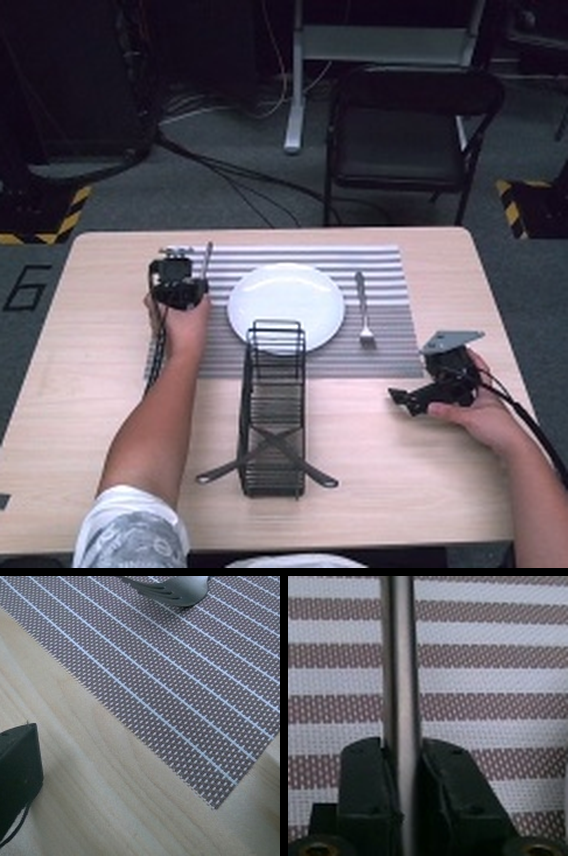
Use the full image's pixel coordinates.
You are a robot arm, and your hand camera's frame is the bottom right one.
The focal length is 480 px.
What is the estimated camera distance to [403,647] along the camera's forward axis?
3.85 inches

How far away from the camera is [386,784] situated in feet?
0.29

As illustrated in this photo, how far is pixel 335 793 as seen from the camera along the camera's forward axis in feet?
0.46

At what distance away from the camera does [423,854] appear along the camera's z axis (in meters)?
0.09

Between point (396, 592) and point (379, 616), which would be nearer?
point (396, 592)

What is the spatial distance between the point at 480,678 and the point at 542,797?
0.159 feet

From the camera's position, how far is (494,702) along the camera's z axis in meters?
0.17

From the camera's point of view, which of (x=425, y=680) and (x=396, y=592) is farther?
(x=425, y=680)

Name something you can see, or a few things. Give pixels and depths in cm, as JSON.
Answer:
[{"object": "knife", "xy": [399, 625], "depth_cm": 9.8}]

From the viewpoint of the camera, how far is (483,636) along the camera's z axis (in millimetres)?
191

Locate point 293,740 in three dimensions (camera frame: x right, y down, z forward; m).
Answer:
(-0.042, 0.007, 0.145)

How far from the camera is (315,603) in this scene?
180 mm

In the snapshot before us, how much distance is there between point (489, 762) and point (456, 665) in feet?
0.13

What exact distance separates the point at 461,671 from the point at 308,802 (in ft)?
0.25

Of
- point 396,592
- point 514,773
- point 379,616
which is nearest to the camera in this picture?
point 396,592

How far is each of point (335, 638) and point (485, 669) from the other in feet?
0.18

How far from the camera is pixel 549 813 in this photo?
15.3cm

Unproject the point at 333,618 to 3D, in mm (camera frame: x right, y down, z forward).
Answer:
(-35, -36, 178)
